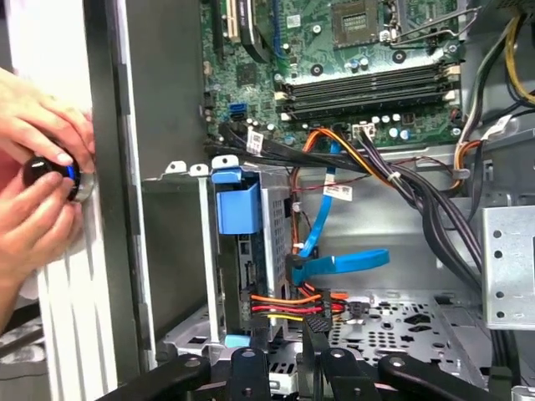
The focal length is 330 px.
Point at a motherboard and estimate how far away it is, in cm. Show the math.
Pixel: (294, 66)
Opposite edges: (204, 73), (459, 73)
Size in pixels = 459 - 204 = 255 px
Real size: about 24.1 cm
Distance = focal length * real size / size in pixels = 330 * 24.1 / 255 = 31.2 cm
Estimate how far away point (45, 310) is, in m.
0.464
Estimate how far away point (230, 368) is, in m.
0.115
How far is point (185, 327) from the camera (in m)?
0.247
